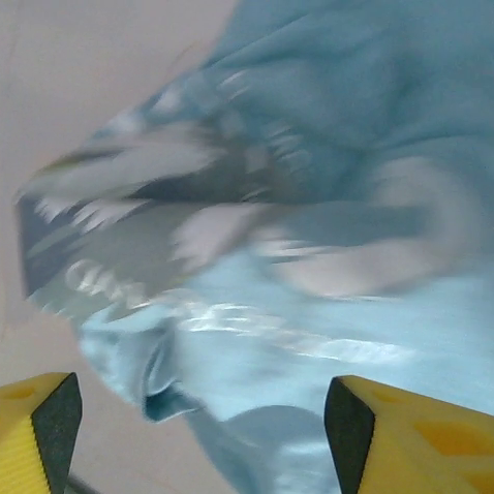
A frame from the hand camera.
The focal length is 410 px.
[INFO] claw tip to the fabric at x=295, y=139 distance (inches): 8
